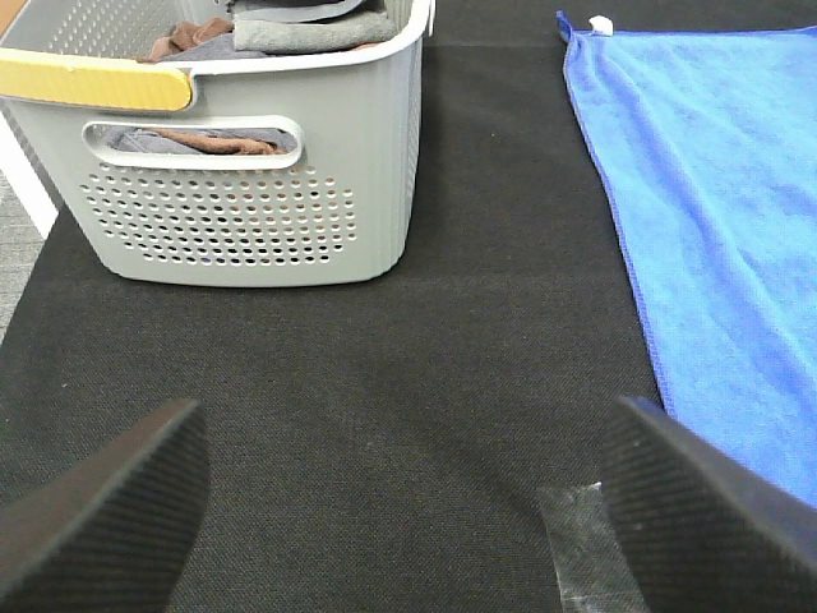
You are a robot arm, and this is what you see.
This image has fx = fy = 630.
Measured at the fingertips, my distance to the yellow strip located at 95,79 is 28.0 centimetres.
